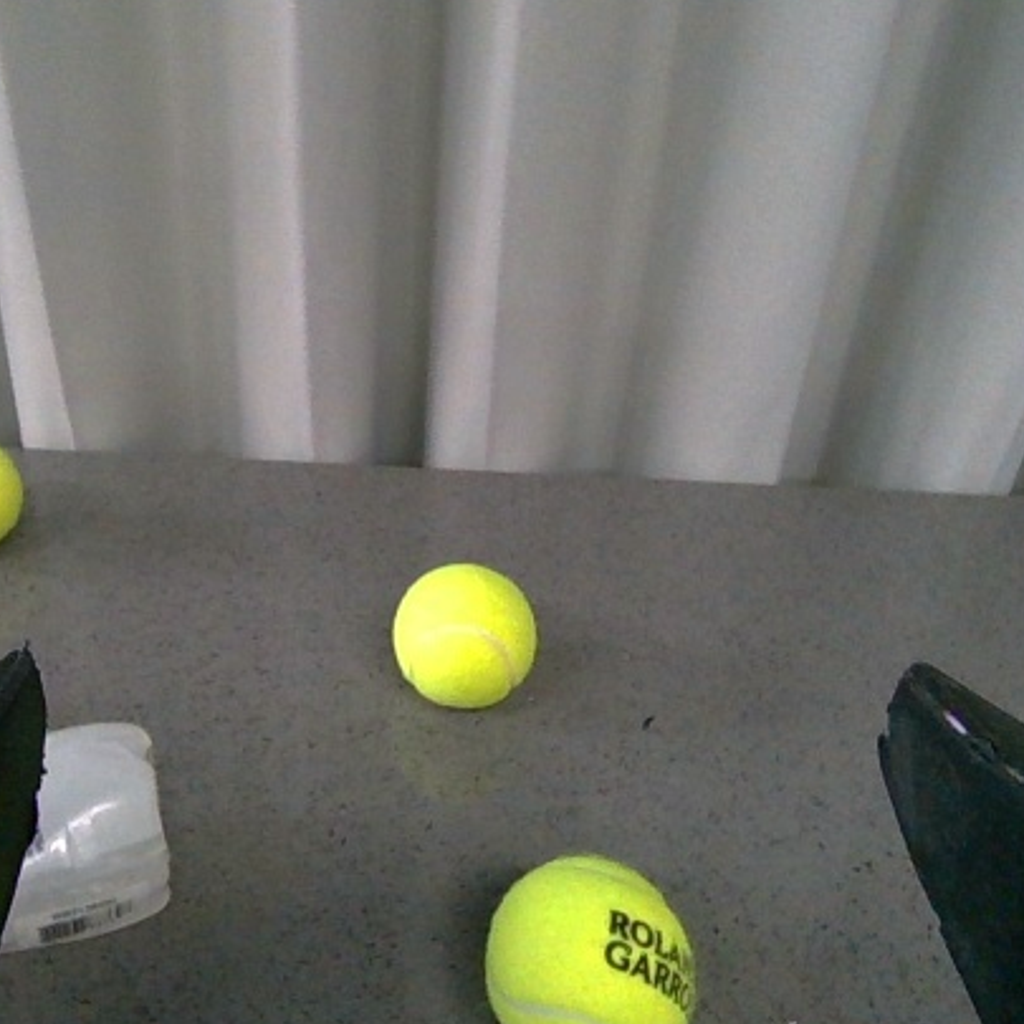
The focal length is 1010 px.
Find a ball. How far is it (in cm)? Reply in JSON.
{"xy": [592, 964], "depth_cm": 30.4}
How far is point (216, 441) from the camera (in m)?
0.72
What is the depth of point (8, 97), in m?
0.55
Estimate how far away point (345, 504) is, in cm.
64.6
